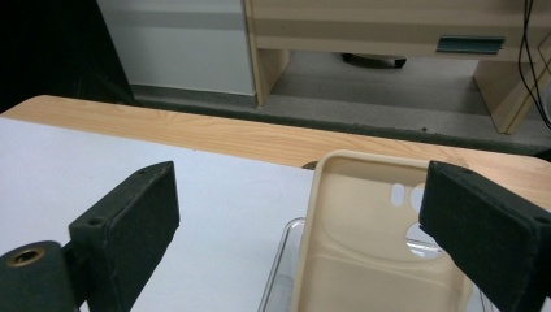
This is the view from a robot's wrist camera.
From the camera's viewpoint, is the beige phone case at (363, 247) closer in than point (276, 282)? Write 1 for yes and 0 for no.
1
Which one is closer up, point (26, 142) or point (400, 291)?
point (400, 291)
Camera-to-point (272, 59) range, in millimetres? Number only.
1599
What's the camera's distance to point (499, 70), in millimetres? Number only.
1360
